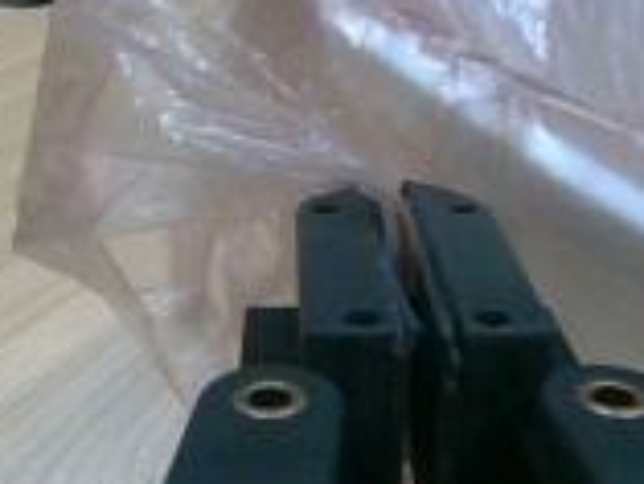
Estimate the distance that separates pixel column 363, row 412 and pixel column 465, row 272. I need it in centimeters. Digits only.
2
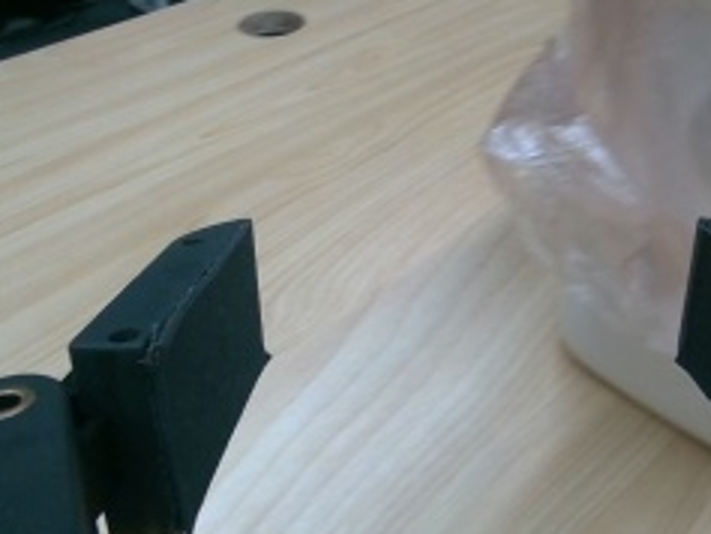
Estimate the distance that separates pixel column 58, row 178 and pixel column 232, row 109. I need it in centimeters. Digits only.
10
